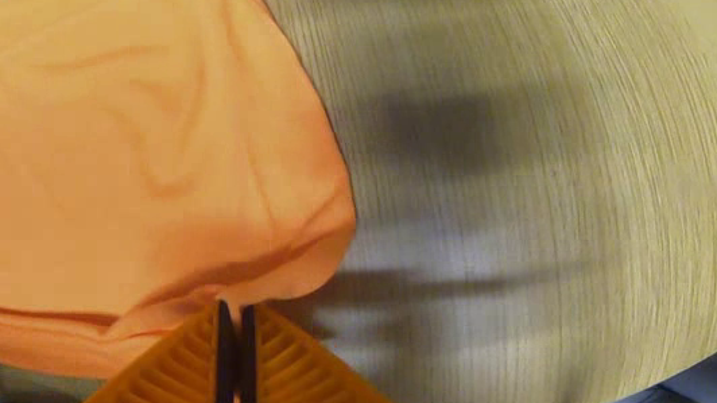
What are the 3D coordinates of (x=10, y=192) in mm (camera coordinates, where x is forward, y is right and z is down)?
(187, -194, 2)

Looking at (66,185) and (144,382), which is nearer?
(144,382)

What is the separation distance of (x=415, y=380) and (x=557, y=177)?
11.0 cm

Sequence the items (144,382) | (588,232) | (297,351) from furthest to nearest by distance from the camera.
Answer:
1. (588,232)
2. (297,351)
3. (144,382)

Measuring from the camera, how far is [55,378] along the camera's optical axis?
182 mm

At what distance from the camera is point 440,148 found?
0.176 metres

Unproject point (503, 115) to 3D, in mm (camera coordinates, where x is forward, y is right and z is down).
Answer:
(175, 64, -38)

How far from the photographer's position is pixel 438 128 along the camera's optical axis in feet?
0.581

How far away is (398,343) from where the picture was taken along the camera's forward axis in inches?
6.75

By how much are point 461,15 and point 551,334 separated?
0.163m

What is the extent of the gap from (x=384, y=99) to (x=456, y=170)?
4.6 centimetres

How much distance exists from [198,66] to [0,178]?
0.146 metres

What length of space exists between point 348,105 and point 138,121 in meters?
0.101

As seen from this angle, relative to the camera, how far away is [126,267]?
0.588 ft

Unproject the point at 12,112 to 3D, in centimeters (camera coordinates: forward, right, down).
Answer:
(19.0, -20.2, -5.4)

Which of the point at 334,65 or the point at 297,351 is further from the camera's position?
the point at 334,65

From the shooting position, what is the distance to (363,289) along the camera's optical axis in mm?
174

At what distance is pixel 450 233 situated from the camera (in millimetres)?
173

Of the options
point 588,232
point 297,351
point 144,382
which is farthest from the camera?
point 588,232

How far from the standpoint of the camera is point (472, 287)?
6.73 inches

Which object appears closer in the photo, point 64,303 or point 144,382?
point 144,382

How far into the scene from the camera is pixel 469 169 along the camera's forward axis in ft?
0.573

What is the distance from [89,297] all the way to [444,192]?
173 mm
